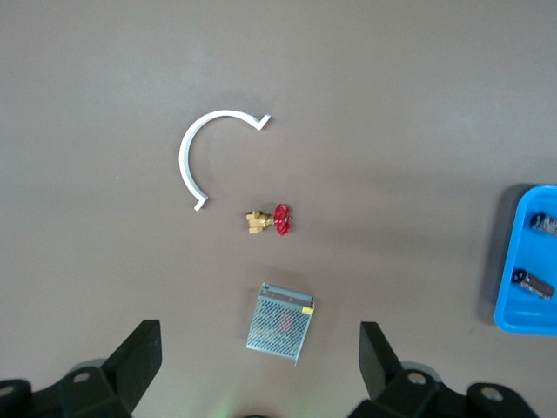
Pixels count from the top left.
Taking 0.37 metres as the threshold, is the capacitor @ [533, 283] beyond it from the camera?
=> Yes.
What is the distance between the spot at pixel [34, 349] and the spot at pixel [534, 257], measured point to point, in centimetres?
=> 97.8 centimetres.
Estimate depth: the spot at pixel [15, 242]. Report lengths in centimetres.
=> 63.3 centimetres.
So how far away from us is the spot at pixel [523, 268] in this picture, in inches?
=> 23.2 inches.
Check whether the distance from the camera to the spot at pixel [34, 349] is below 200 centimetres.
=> Yes.
